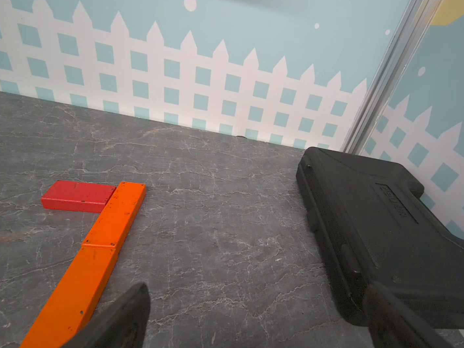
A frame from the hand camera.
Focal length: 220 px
Relative to the gripper, the black case at [407, 240] is on the right.
Measured from the fingertips, the orange block at [115, 220] is 200 mm away.
Counting only the direction the gripper points, the black case at [407, 240] is ahead of the jaw tips by 116 mm.
